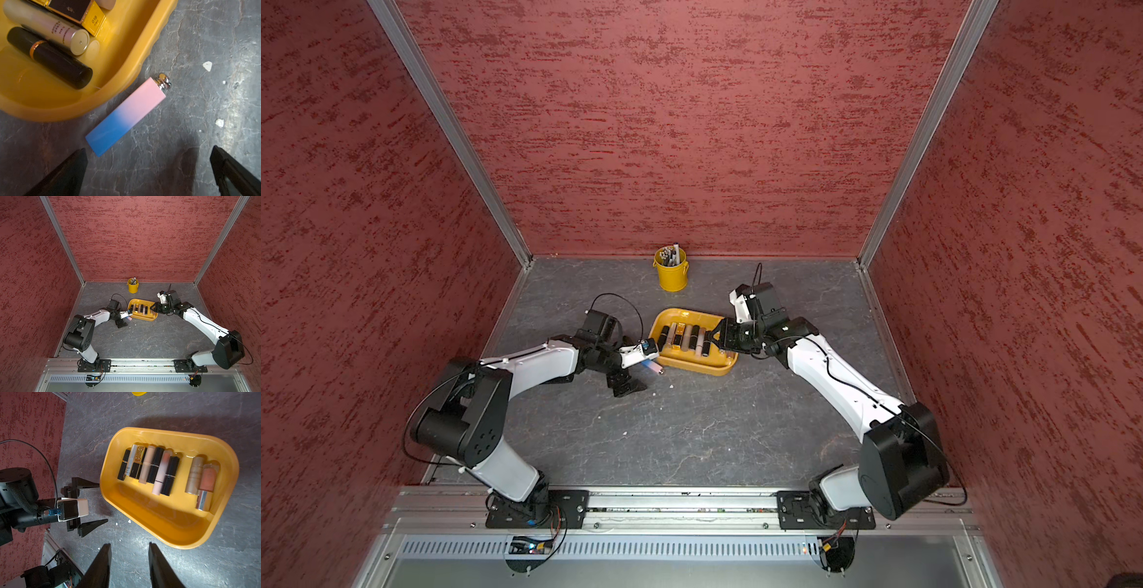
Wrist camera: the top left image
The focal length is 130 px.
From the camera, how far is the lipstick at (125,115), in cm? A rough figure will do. Close to 10 centimeters.
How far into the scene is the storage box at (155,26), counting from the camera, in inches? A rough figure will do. Somewhere near 2 inches.
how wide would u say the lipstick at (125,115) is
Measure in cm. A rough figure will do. Somewhere near 2 centimeters.
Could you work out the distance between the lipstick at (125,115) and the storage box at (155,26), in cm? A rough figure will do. Around 7 centimeters.
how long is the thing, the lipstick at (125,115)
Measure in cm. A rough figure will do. Roughly 8 centimeters at its longest.
